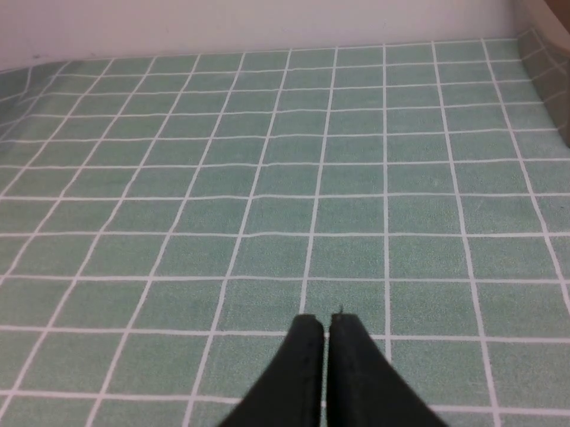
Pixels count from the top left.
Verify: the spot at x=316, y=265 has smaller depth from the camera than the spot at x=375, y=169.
yes
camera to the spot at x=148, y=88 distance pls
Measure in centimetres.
approximately 52.5 cm
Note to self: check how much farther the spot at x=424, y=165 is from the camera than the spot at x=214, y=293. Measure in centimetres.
approximately 7.1 cm
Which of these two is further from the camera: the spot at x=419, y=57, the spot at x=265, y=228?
the spot at x=419, y=57
